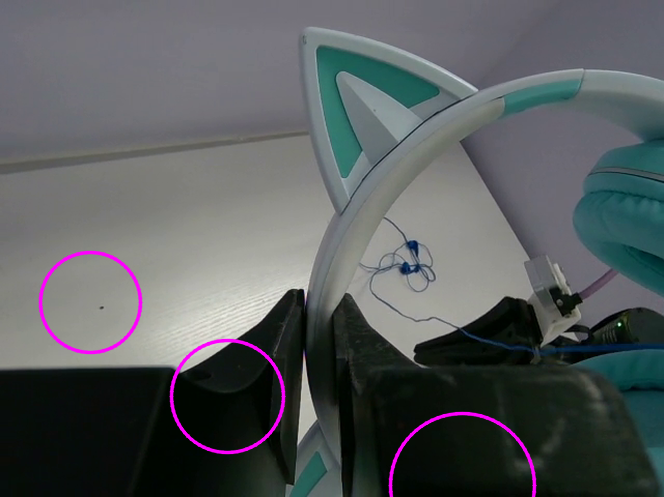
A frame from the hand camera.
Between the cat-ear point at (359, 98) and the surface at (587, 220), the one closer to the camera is the cat-ear point at (359, 98).
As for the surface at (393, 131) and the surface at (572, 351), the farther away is the surface at (572, 351).
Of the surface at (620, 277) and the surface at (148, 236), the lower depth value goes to the surface at (148, 236).
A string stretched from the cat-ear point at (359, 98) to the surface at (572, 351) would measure 39.3 centimeters.
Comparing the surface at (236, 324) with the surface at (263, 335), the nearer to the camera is the surface at (263, 335).
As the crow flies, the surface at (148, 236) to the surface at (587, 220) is 55.0 centimeters.
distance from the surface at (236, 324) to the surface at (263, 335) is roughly 49.0 centimeters
